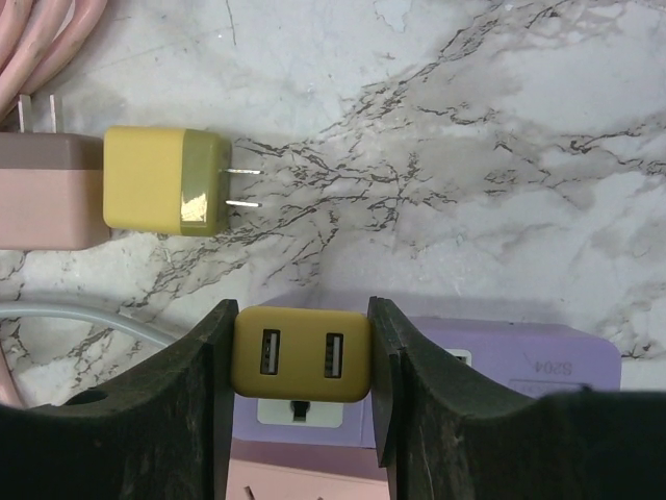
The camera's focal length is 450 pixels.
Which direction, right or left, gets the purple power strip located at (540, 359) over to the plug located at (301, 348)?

left

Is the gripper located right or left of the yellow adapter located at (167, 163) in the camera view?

right

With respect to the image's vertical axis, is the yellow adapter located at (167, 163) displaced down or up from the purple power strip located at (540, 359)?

up

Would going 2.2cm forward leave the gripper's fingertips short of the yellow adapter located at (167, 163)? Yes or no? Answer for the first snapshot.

yes

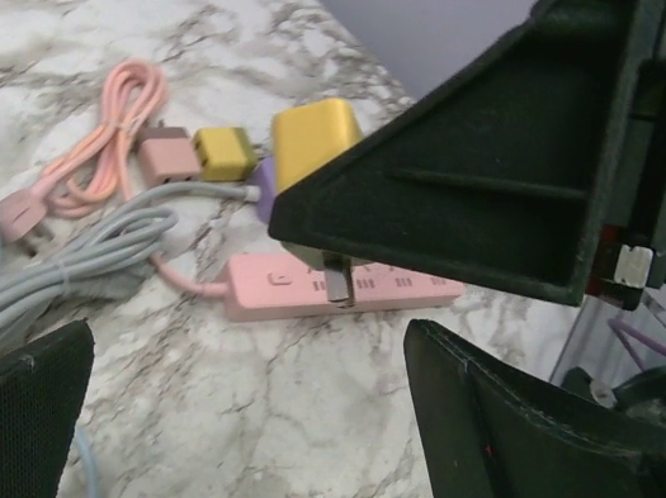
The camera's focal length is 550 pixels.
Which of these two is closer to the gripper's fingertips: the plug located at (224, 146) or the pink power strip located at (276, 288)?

the pink power strip

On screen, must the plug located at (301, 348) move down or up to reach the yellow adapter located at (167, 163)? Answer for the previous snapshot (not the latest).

up

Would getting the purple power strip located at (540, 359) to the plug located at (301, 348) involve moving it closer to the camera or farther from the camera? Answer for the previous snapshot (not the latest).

closer

